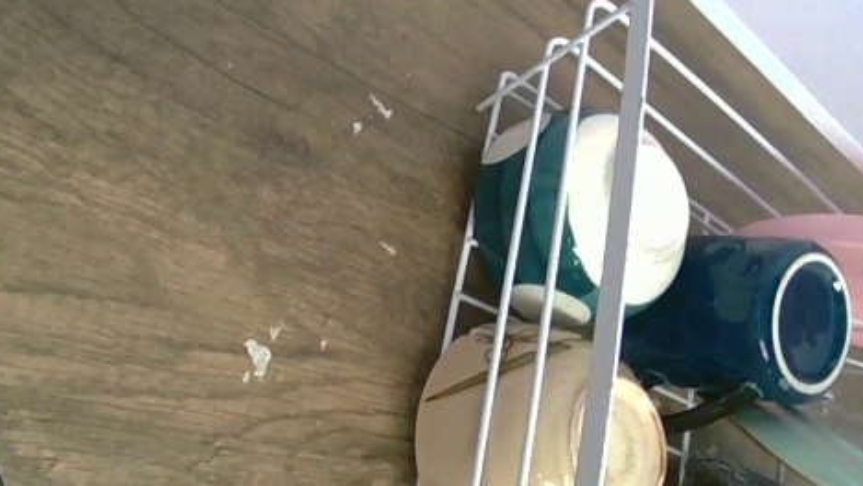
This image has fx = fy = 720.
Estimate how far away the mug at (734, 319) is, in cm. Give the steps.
Physical size: about 8.6 cm
Edge pixels: (715, 237), (753, 402)
Size in pixels = sqrt((753 - 715)^2 + (402 - 237)^2) = 169 px
Distance from the camera = focal length * physical size / size in pixels = 720 * 8.6 / 169 = 36.6 cm
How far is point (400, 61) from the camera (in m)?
0.37
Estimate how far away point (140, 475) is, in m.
0.26
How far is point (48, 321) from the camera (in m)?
0.25
